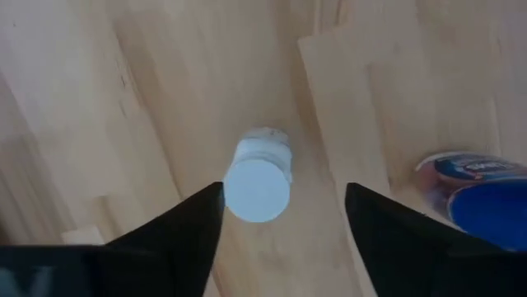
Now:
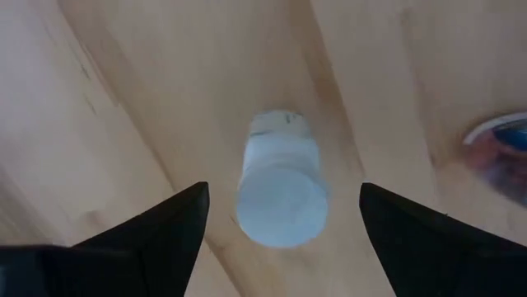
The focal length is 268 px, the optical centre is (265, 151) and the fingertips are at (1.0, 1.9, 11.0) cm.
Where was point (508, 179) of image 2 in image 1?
[444, 201]
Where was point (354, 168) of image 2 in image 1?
[326, 180]
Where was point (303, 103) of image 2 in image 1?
[288, 125]
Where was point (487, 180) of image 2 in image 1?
[430, 201]
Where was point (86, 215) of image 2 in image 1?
[98, 199]
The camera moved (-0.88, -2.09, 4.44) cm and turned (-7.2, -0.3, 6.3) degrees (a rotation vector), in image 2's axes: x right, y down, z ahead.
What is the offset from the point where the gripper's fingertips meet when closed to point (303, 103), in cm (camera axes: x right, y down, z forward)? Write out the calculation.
In image 1: (288, 125)
Lens distortion: small
With the camera's turn undone = (288, 125) rotated by (7.2, 0.3, -6.3) degrees = (285, 88)
Disparity in x = 285 - 303 = -18 px
Pixels from centre = 285 - 265 = 20 px
Depth = (focal length × move right - pixels from centre × move ahead) / disparity = (268 × (-0.88) - 20 × 4.44) / (-18) = (-235.84 - 88.8) / (-18) = -324.64 / (-18) = 18.0 cm
Right of the camera = (x - centre x) × depth / focal length = (303 - 265) × 18.0 / 268 = 2.6 cm
Down from the camera = (y - centre y) × depth / focal length = (103 - 151) × 18.0 / 268 = -3.2 cm
From the fingertips = (right, down, depth) - fingertips = (2.6, -3.2, 18.0) - (1.0, 1.9, 11.0) = (1.6, -5.1, 7.0) cm
Would closing now pinch that exact spot? no
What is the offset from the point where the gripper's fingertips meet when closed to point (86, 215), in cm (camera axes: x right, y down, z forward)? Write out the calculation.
In image 1: (98, 199)
Lens distortion: small
With the camera's turn undone = (98, 199) rotated by (7.2, 0.3, -6.3) degrees = (107, 182)
Disparity in y = 182 - 215 = -33 px
Pixels from centre = 182 - 151 = 31 px
Depth = (focal length × move down - pixels from centre × move ahead) / disparity = (268 × (-2.09) - 31 × 4.44) / (-33) = (-560.12 - 137.64) / (-33) = -697.76 / (-33) = 21.1 cm
Right of the camera ≈ -14.2 cm
Down from the camera ≈ 5.2 cm
From the fingertips = (right, down, depth) - fingertips = (-14.2, 5.2, 21.1) - (1.0, 1.9, 11.0) = (-15.2, 3.3, 10.1) cm
Would closing now pinch that exact spot? no
